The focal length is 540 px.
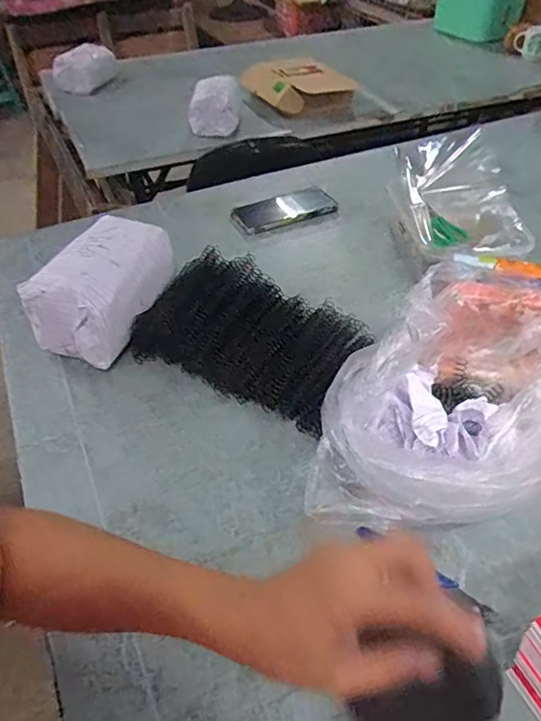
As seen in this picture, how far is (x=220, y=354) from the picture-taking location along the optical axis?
674 mm

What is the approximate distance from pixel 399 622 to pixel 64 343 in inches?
21.61

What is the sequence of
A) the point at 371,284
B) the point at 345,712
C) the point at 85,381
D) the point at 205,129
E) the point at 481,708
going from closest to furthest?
the point at 481,708 < the point at 345,712 < the point at 85,381 < the point at 371,284 < the point at 205,129

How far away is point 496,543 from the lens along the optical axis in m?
0.491

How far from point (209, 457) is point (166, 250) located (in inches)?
12.13

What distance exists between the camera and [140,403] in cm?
64.1

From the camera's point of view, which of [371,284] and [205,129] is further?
[205,129]

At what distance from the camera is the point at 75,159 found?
5.198ft

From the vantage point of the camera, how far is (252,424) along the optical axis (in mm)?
611

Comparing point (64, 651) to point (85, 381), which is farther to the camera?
point (85, 381)

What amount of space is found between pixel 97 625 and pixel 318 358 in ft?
1.230

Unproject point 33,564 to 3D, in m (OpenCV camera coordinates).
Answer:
(-0.159, 0.137, 0.364)

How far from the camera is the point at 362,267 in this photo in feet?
2.704

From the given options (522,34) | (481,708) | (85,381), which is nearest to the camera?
(481,708)

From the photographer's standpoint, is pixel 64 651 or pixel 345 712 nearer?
pixel 345 712

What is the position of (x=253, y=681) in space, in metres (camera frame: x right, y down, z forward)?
(-0.013, 0.246, 0.418)

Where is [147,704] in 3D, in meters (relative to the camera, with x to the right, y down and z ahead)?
(-0.094, 0.262, 0.415)

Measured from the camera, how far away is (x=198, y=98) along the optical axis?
64.17 inches

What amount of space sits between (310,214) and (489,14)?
207.0cm

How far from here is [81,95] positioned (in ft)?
7.892

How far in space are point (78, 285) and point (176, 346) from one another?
0.449 feet

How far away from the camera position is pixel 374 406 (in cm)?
54.3

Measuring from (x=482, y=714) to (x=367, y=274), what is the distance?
60.4 centimetres
